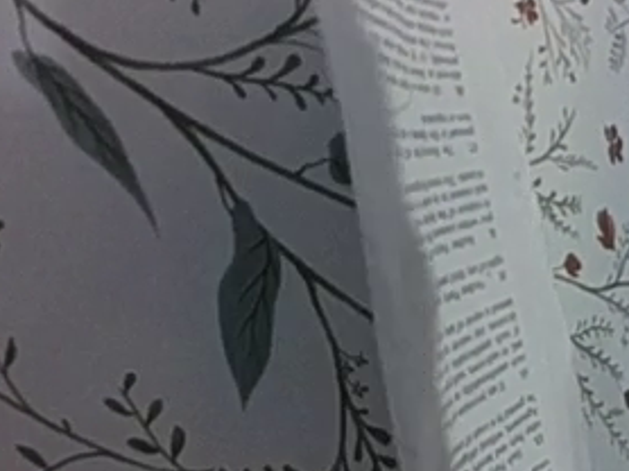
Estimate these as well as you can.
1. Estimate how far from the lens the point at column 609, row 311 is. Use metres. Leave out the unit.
0.265
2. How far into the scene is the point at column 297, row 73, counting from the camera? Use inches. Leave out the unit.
7.0
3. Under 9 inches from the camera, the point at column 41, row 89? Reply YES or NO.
YES
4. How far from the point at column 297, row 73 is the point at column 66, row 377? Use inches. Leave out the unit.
3.4
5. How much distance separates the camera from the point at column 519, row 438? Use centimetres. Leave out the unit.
21.1
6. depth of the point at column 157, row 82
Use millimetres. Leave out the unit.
150
